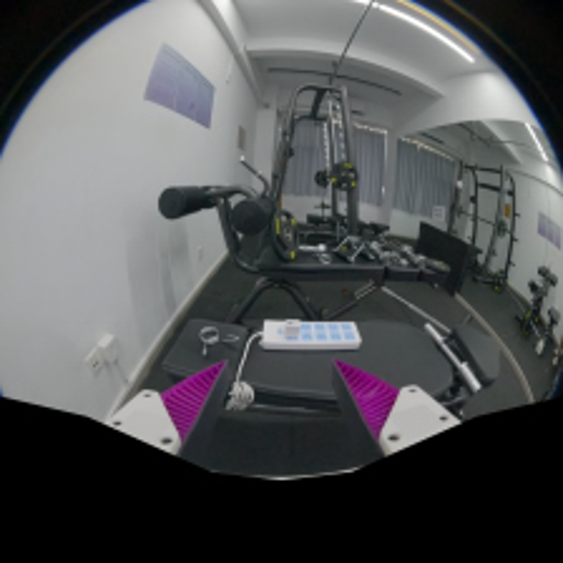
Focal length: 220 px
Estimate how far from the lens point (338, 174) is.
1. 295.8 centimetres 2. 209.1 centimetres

2

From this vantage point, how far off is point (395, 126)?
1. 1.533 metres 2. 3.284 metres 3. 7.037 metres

2

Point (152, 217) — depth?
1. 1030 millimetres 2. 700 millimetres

1

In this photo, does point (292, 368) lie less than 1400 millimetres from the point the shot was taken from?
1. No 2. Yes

2

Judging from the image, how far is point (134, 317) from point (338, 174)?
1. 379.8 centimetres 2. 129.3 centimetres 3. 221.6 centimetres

3

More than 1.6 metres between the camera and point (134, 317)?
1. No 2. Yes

1

